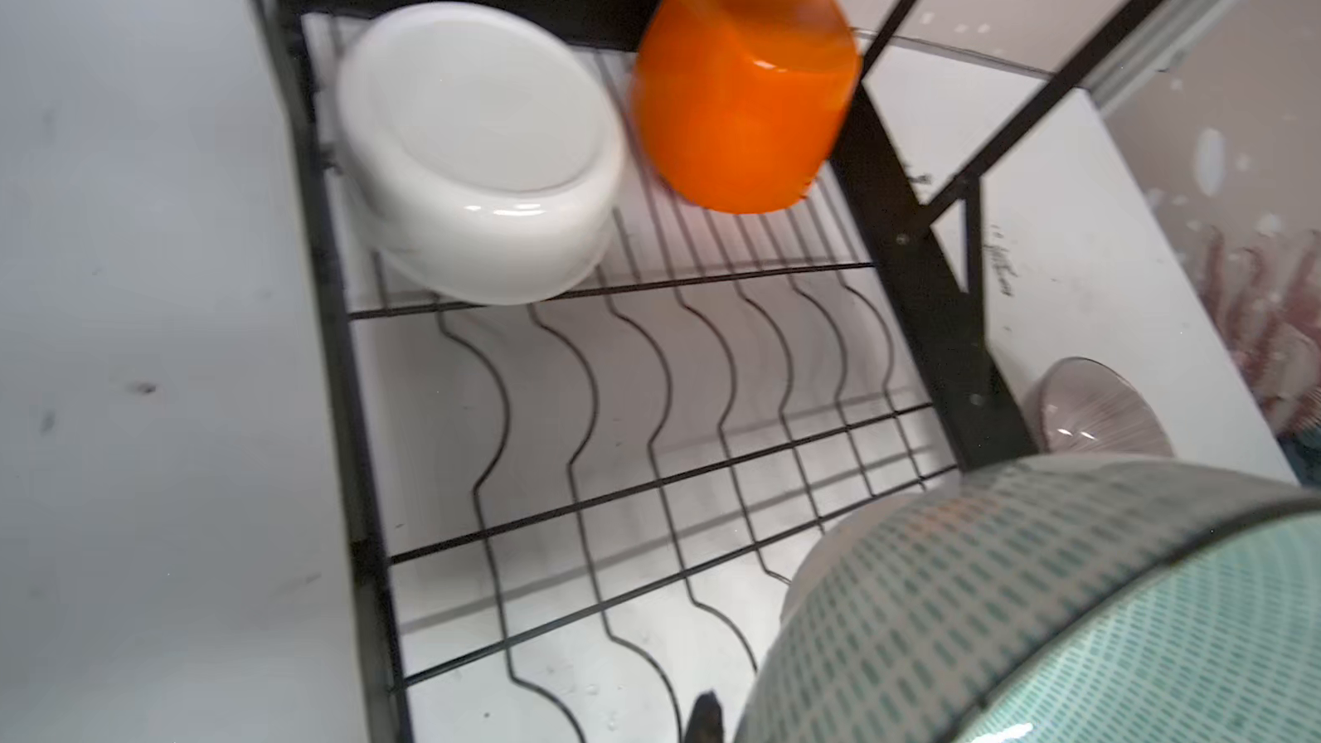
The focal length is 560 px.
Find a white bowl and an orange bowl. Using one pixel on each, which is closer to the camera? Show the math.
White bowl: at (483, 150), depth ~ 20.3 cm
Orange bowl: at (748, 64), depth ~ 24.9 cm
Compare the depths: 20.3 < 24.9
Answer: white bowl
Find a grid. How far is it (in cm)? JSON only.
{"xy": [721, 447], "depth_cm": 27.4}
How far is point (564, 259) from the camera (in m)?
0.229
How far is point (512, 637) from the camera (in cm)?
21.2
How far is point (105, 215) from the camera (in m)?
0.214
